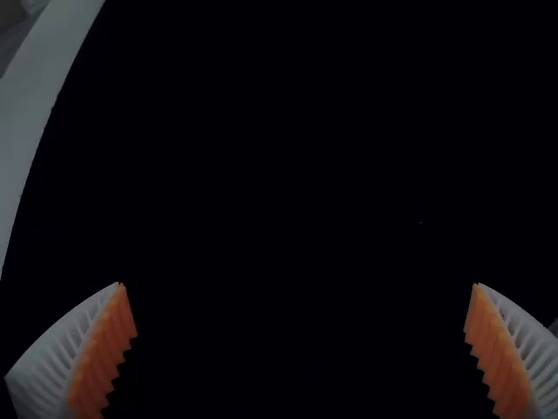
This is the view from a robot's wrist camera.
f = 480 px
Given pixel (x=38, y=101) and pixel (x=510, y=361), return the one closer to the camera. Pixel (x=510, y=361).
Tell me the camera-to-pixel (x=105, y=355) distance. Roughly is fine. 0.11 m.
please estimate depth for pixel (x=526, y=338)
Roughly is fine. 0.10 m.
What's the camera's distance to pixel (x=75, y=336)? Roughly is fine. 0.10 m.
